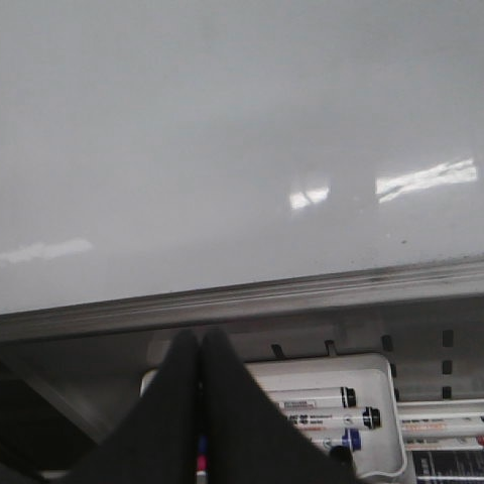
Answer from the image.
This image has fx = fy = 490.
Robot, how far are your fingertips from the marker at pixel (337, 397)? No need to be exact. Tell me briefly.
Close to 291 millimeters.
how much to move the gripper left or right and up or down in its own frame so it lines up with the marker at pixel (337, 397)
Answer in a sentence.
You'd move 106 millimeters to the right and 177 millimeters down.
